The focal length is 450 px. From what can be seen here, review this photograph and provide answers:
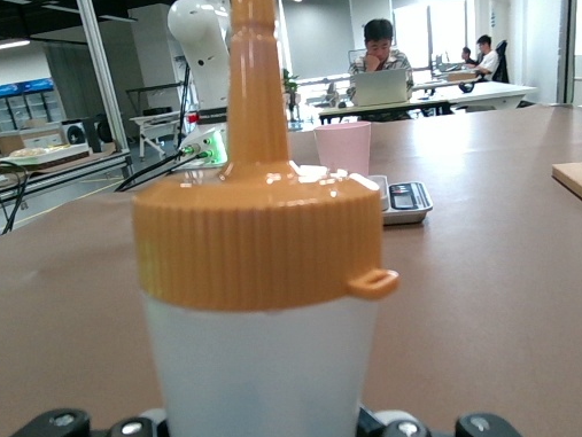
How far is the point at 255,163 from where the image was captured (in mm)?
90

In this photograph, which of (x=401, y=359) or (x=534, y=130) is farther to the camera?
(x=534, y=130)

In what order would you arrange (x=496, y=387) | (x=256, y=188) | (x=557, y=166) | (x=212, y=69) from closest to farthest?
(x=256, y=188) < (x=496, y=387) < (x=557, y=166) < (x=212, y=69)

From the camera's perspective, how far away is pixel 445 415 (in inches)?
9.23

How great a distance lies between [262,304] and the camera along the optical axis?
76mm

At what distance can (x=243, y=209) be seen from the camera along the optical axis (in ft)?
0.243

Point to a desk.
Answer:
(451, 98)

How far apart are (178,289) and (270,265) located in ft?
0.058

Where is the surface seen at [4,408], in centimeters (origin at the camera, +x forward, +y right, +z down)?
(29.9, -18.9, 12.6)

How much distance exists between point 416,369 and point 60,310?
343mm

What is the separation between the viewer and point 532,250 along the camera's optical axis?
42.3 cm

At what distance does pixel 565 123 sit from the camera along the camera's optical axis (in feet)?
3.815

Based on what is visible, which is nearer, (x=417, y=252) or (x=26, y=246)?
(x=417, y=252)

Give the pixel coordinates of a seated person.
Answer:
(379, 46)

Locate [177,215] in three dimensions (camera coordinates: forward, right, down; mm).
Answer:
(77, -19, -1)

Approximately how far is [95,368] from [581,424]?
313 mm

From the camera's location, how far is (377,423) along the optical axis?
0.369ft

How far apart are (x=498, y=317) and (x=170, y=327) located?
29.8 centimetres

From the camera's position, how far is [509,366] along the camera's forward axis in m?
0.265
